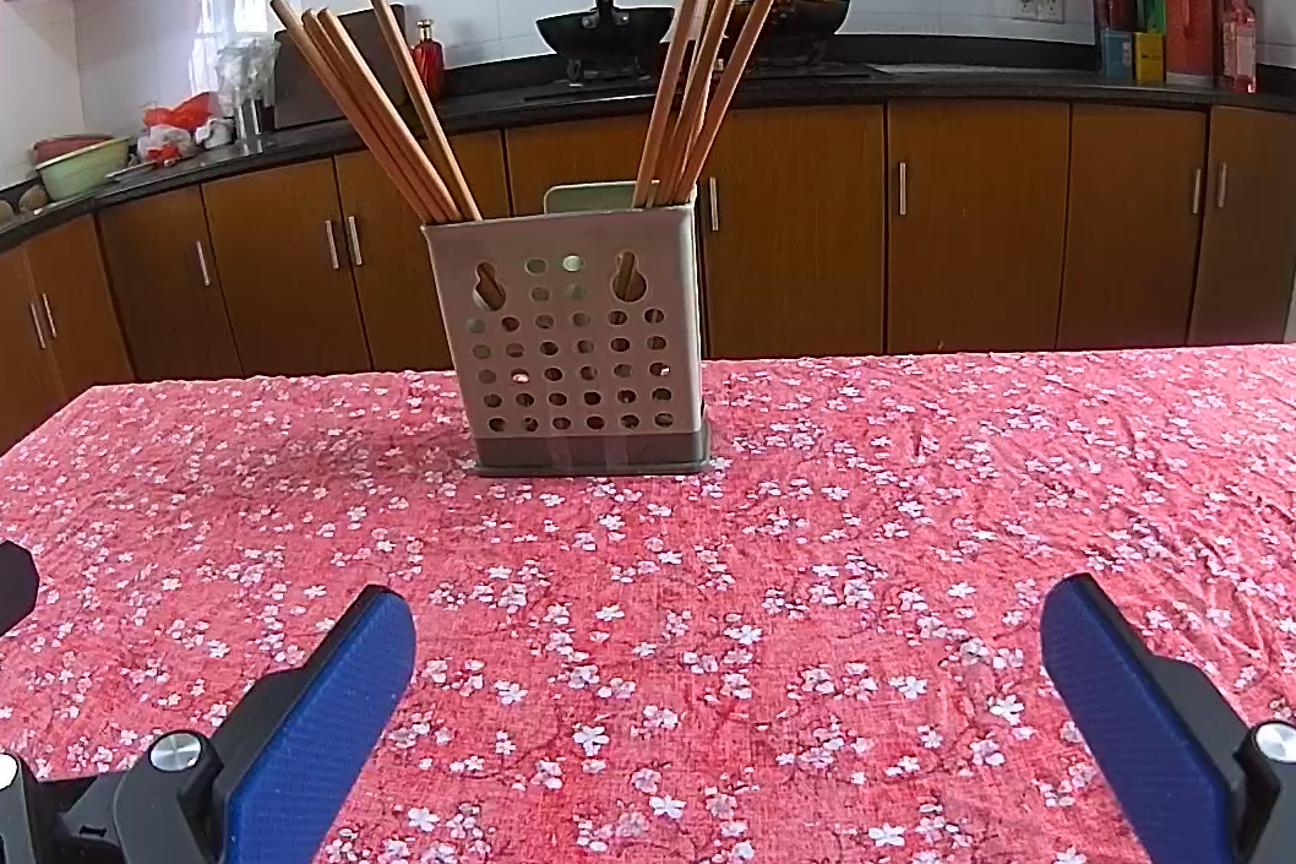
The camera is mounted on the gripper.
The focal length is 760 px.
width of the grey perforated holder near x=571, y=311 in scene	130 millimetres
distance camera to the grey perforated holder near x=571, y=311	362 millimetres
